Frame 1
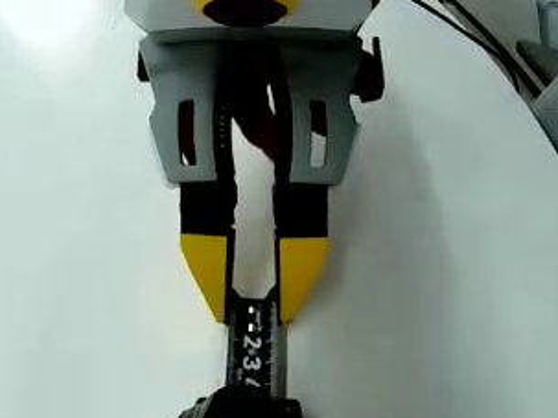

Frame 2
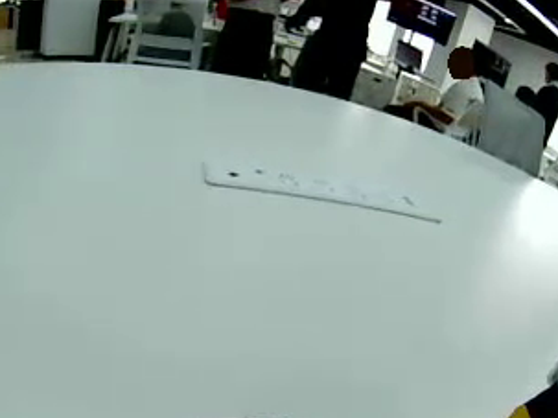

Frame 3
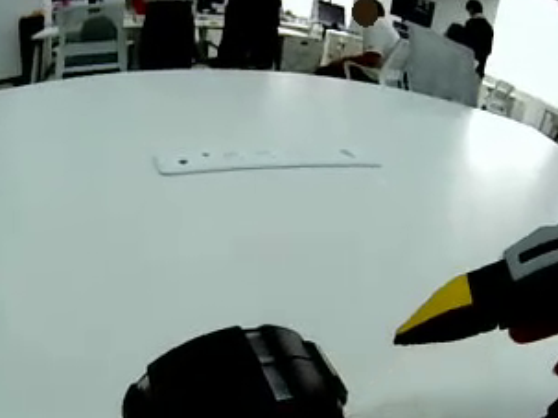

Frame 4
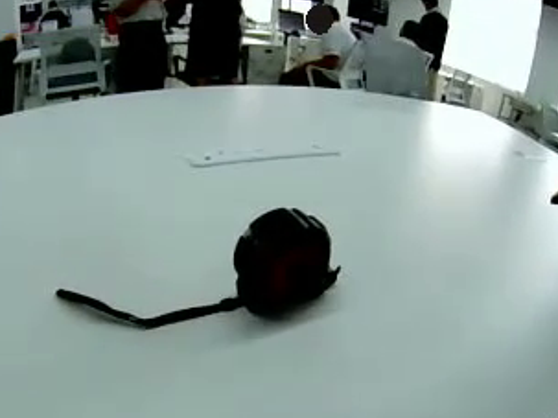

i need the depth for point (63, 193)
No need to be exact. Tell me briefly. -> The range from the camera to point (63, 193) is 49 centimetres.
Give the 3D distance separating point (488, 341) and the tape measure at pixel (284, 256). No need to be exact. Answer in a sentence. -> The segment joining point (488, 341) and the tape measure at pixel (284, 256) has a length of 24 centimetres.
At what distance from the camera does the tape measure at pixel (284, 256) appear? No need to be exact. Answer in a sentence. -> The camera's distance to the tape measure at pixel (284, 256) comes out to 32 centimetres.
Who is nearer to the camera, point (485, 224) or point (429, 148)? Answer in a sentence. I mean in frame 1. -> In the depth comparison of point (485, 224) and point (429, 148), the closer one is point (485, 224).
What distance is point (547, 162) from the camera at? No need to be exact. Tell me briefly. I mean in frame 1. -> Point (547, 162) lies at roughly 27 centimetres from the camera.
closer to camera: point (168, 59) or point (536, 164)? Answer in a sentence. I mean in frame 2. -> Of point (168, 59) and point (536, 164), the one in front from the camera's view is point (536, 164).
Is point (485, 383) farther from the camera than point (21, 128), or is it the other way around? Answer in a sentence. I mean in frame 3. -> Between point (485, 383) and point (21, 128), the object deeper in the scene is point (21, 128).
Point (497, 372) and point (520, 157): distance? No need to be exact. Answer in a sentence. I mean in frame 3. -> The actual distance between point (497, 372) and point (520, 157) is close to 80 centimetres.
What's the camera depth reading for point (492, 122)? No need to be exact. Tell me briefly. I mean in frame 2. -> Point (492, 122) sits 137 centimetres from the camera.
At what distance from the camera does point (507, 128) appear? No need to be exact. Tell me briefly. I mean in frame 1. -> The camera's distance to point (507, 128) comes out to 30 centimetres.
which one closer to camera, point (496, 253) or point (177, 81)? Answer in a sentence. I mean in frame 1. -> From the camera's viewpoint, the closer of point (496, 253) and point (177, 81) is point (177, 81).
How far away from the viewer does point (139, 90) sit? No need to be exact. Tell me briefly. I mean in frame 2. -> Measured from the camera, point (139, 90) is 61 centimetres away.
